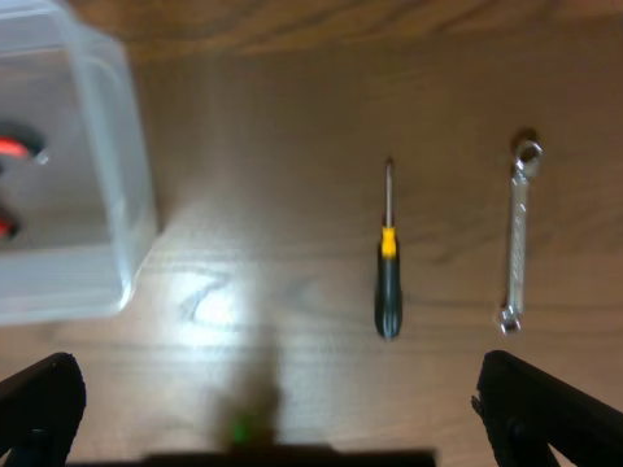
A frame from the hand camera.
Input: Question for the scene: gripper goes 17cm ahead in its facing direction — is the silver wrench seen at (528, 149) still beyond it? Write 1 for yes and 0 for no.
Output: 1
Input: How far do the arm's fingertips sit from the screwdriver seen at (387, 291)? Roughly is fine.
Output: about 27cm
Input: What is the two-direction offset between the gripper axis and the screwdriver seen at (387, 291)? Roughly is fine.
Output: right 9cm / down 12cm
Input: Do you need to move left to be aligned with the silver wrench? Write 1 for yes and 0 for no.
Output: 0
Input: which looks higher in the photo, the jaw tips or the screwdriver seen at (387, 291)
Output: the screwdriver seen at (387, 291)
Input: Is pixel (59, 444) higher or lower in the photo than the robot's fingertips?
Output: lower
